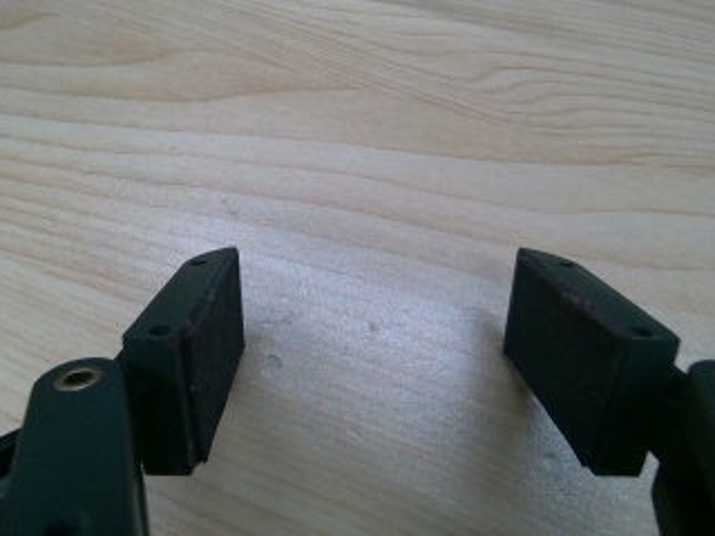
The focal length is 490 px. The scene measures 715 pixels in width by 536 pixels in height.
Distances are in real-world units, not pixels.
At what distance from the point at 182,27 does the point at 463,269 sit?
0.396 feet

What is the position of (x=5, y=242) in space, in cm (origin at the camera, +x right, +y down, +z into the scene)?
(-8.6, -0.6, 11.5)

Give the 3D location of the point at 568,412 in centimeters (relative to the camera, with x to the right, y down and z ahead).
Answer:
(3.2, 2.2, 7.5)

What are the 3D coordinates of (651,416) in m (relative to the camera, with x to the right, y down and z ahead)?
(0.039, 0.020, 0.066)

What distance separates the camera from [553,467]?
0.095 metres

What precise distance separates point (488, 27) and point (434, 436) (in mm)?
132

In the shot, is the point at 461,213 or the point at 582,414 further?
the point at 461,213

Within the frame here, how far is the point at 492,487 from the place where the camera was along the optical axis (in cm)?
9.3

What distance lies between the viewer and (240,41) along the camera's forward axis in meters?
0.153

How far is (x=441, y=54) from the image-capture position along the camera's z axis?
6.03 inches

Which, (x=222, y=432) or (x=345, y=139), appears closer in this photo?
(x=222, y=432)

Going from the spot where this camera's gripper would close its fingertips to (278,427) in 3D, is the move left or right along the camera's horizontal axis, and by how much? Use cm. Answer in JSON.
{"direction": "left", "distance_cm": 2.0}

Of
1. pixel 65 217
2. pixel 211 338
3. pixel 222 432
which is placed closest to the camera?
pixel 211 338

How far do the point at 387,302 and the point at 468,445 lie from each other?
3.4 centimetres

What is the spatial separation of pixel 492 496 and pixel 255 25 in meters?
0.151

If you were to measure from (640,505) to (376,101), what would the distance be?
116mm

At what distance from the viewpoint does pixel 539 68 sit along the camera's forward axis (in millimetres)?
152

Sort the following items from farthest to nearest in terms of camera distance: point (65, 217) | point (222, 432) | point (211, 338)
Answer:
point (65, 217), point (222, 432), point (211, 338)

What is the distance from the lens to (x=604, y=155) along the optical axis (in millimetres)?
135

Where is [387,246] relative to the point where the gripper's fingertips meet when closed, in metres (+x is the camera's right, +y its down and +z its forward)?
(0.003, -0.012, 0.005)

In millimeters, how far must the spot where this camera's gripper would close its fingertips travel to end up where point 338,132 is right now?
51

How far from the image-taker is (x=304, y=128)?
0.136 m

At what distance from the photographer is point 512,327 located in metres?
0.102

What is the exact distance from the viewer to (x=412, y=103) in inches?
5.59

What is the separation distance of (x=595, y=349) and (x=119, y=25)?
16.8 cm

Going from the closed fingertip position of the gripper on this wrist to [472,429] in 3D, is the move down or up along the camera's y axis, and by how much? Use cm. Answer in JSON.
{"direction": "down", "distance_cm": 2.6}

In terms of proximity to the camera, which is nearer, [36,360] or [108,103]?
[36,360]
